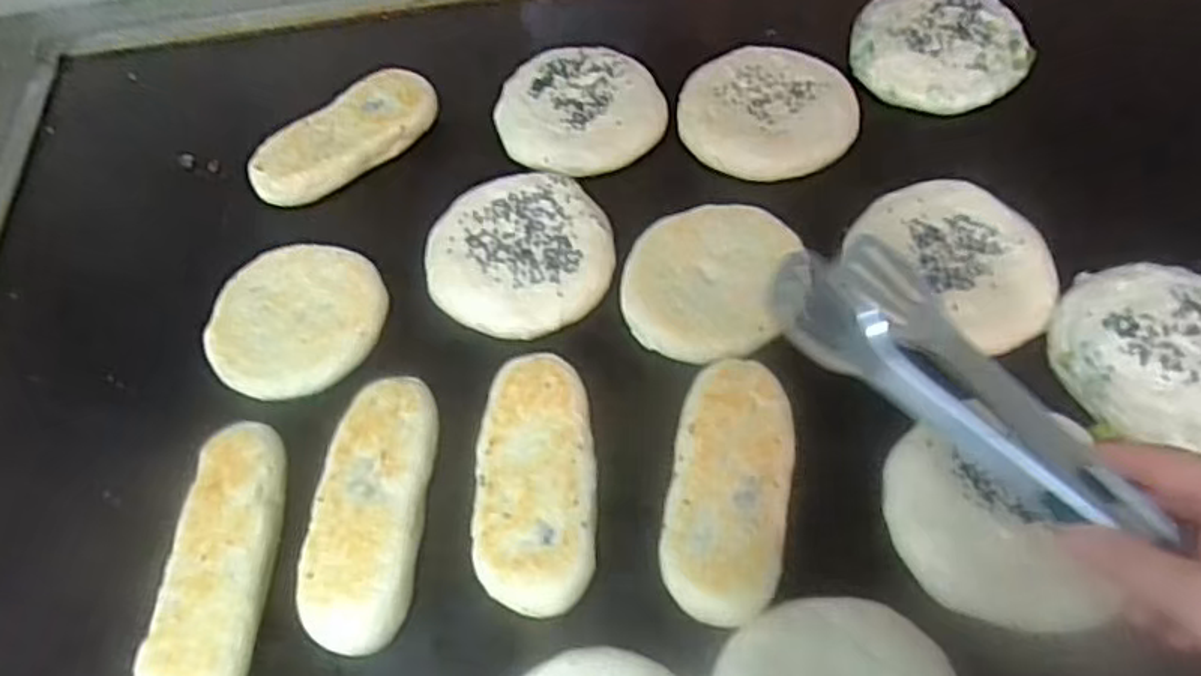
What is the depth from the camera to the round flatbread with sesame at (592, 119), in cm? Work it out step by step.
Edges: (492, 111), (668, 111)
Real span across the line of sight ≈ 13.1 cm
Apparent span = 668 - 492 = 176 px
Focal length ≈ 870 px
Depth = focal length × real span / apparent span = 870 × 13.1 / 176 = 64.8 cm
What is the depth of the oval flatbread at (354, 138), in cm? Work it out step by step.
Edges: (256, 194), (432, 84)
Real span across the line of sight ≈ 15.3 cm
Apparent span = √((432 - 256)² + (194 - 84)²) = 208 px
Depth = focal length × real span / apparent span = 870 × 15.3 / 208 = 64.0 cm
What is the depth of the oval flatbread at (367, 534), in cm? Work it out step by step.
Edges: (387, 377), (343, 656)
Real span across the line of sight ≈ 15.5 cm
Apparent span = √((387 - 343)² + (656 - 377)²) = 282 px
Depth = focal length × real span / apparent span = 870 × 15.5 / 282 = 47.8 cm
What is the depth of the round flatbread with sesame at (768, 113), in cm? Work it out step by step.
Edges: (675, 113), (861, 113)
Real span across the line of sight ≈ 13.4 cm
Apparent span = 861 - 675 = 186 px
Depth = focal length × real span / apparent span = 870 × 13.4 / 186 = 62.7 cm
